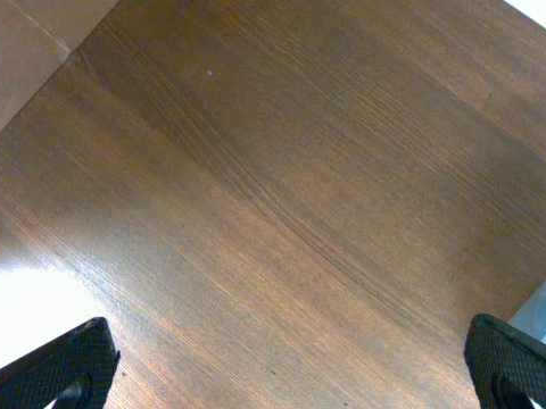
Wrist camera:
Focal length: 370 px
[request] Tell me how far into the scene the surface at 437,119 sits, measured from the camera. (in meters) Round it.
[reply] I'd say 0.46 meters.
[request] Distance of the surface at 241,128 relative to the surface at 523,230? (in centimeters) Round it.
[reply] My estimate is 37 centimeters.
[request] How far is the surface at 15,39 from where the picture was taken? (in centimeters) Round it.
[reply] The surface at 15,39 sits about 44 centimeters away.
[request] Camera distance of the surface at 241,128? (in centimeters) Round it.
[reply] The surface at 241,128 sits about 48 centimeters away.
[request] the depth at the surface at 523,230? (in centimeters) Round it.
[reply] 43 centimeters from the camera.
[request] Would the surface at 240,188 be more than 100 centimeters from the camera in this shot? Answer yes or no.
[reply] no
